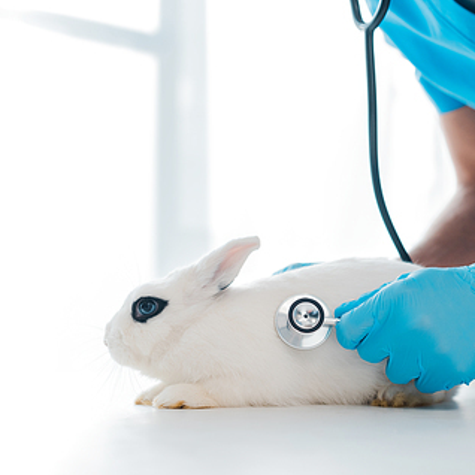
What's the minimum gripper opening that fits around the stethoscope chest piece? Measure in centimetres.
4
If I'm looking through this camera, how far away is the blue latex glove at (x=435, y=324)? Measure in centimetres.
55
